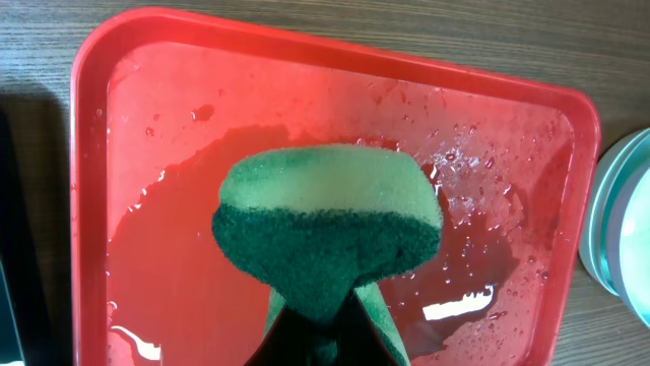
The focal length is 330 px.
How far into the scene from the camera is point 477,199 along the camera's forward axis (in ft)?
0.925

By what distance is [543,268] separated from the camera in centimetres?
32.1

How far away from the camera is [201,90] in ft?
0.668

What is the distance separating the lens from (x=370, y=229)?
6.9 centimetres

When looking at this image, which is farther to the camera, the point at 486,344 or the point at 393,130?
the point at 486,344

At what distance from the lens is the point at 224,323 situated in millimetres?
233

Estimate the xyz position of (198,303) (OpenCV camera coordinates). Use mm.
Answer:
(-88, 82, 225)

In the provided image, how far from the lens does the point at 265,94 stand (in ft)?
0.707

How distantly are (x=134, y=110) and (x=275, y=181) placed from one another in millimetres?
167

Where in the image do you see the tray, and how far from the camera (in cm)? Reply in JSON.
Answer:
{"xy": [305, 47], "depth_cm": 21.0}

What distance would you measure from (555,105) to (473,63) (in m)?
0.094

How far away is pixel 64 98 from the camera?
0.186 meters

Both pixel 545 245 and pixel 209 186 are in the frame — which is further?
pixel 545 245

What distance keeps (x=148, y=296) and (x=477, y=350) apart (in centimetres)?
29.2

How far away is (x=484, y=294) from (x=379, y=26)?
0.818 feet

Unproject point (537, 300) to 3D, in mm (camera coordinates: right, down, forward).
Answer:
(211, 116, 327)

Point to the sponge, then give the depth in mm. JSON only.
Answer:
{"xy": [330, 219], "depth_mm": 68}

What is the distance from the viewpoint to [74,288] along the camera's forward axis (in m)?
0.189

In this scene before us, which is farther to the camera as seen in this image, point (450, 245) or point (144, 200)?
point (450, 245)
